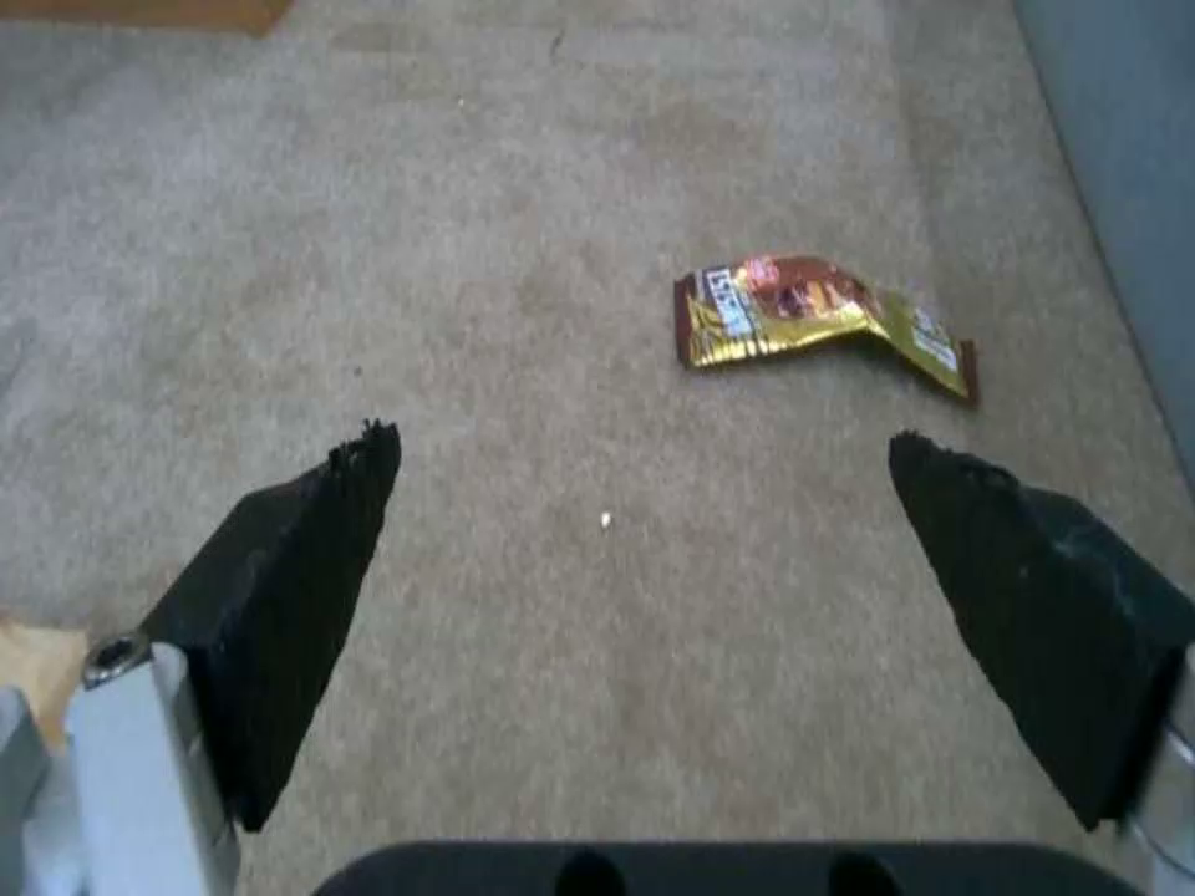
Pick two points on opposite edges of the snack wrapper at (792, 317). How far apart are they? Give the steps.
Physical size: about 20.7 cm
Endpoints: (674, 302), (970, 341)
Apparent size = sqrt((970 - 674)^2 + (341 - 302)^2) = 299 px
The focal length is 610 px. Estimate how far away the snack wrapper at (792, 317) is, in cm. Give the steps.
Distance from the camera = focal length * physical size / apparent size = 610 * 20.7 / 299 = 42.2 cm
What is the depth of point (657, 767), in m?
0.30
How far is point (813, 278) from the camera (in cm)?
42.0
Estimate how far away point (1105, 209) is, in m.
0.45
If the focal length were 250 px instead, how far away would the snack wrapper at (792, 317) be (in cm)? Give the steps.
Distance from the camera = focal length * physical size / apparent size = 250 * 20.7 / 299 = 17.3 cm
